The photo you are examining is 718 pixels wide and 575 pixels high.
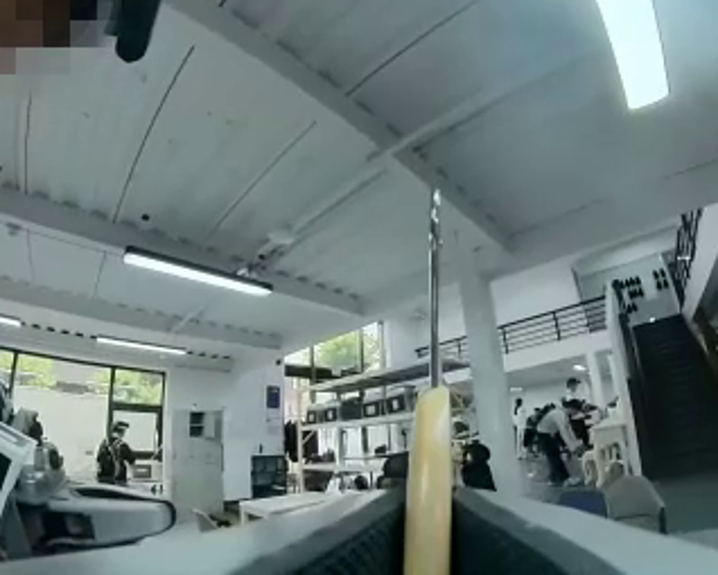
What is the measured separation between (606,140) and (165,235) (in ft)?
10.76

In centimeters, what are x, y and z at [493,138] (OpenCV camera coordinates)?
(75.8, -90.2, 184.7)

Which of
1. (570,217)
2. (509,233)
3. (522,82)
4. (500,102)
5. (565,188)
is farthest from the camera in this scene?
(509,233)

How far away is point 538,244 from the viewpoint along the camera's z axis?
8.532 ft

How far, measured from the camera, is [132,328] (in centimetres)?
390.5

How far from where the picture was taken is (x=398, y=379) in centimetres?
300.6

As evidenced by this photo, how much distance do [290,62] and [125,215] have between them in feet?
5.93

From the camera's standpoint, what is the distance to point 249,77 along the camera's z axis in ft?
5.05

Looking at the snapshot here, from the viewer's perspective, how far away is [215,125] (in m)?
1.79

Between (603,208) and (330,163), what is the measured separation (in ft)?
6.82

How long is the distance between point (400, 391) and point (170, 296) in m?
2.74

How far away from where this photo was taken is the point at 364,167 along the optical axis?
207.8 centimetres

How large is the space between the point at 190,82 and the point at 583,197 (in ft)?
8.68

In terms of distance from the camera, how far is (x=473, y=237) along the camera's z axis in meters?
2.83

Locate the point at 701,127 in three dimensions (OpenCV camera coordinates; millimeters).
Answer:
(2098, -1130, 1425)

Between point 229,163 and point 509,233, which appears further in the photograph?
point 509,233

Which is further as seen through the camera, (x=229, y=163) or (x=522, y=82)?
(x=229, y=163)

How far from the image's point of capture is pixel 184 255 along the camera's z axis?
111.18 inches

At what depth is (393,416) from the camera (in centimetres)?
275.4

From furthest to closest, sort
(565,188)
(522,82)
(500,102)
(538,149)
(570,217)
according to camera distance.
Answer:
(570,217)
(565,188)
(538,149)
(500,102)
(522,82)

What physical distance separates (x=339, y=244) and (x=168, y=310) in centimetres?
252.7

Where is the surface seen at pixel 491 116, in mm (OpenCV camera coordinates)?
(687, -967, 1702)

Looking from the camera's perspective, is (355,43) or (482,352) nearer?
(355,43)
